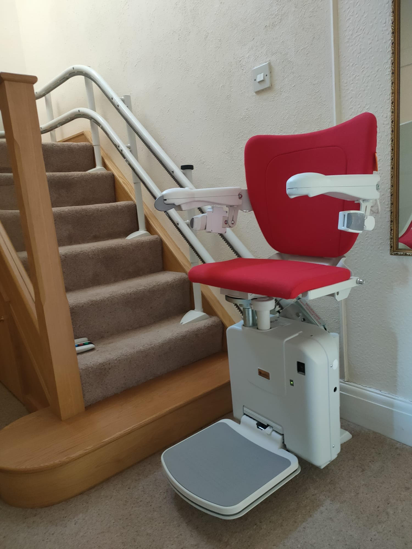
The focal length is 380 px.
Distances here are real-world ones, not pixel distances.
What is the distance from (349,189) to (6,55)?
3.92 meters

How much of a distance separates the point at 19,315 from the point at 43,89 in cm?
197

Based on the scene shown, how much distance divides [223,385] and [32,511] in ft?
2.62

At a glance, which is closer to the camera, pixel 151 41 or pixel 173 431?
pixel 173 431

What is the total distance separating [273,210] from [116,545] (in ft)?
3.70

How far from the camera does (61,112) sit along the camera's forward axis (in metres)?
3.33

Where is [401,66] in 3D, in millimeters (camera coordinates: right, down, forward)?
(614, -652, 1205)

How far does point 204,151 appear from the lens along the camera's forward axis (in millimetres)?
2014

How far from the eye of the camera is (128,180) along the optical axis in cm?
262

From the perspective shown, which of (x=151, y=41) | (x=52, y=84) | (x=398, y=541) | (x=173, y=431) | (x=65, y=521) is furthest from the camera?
(x=52, y=84)

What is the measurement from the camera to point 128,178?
8.62 ft

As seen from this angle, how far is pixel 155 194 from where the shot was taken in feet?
6.67

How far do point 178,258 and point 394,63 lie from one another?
1.39 meters

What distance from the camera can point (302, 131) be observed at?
60.5 inches

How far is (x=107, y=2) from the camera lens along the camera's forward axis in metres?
2.51

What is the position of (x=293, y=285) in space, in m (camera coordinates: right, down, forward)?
(0.21, 0.03, 0.94)

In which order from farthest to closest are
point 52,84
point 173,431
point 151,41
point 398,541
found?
point 52,84 → point 151,41 → point 173,431 → point 398,541

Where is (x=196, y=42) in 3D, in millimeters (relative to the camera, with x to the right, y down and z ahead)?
(-48, -1187, 1961)

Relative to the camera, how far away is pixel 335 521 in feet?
3.55

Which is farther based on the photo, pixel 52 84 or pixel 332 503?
pixel 52 84

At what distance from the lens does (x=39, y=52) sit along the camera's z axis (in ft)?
11.3

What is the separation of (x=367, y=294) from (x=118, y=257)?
1.30 meters

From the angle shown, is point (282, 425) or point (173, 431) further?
point (173, 431)
